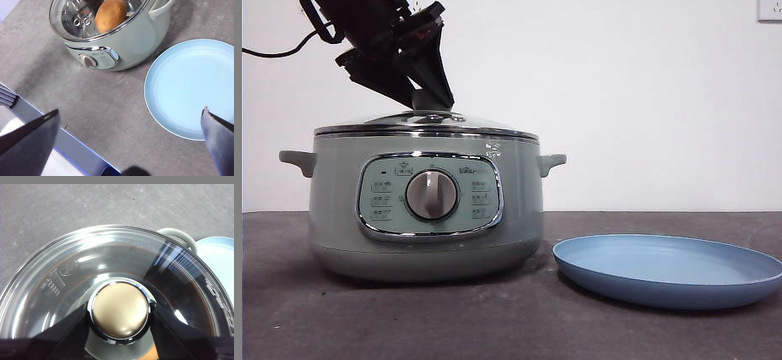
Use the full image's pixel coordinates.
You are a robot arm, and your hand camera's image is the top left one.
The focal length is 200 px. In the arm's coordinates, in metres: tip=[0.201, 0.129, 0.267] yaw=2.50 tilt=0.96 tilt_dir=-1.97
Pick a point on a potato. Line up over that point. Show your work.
Potato: pixel (111, 13)
Spot straight below the gripper: (178, 168)
Offset right in the image ≈ -0.094 m
Offset up in the image ≈ 0.285 m
Image right, in the arm's axes = (cos(yaw), sin(yaw)) = (cos(2.50), sin(2.50)) = (-0.801, 0.598)
Image up, in the arm's axes = (-sin(yaw), cos(yaw)) = (-0.598, -0.801)
Move = offset right * image right + offset up * image up = -0.094 * (-0.801, 0.598) + 0.285 * (-0.598, -0.801) = (-0.095, -0.284) m
New position = tip + move = (0.201, 0.129) + (-0.095, -0.284) = (0.106, -0.155) m
Length of the move = sqrt((-0.095)^2 + (-0.284)^2) = 0.299 m
Lined up to begin with (within 0.02 m)? 0.299 >= 0.02, so no
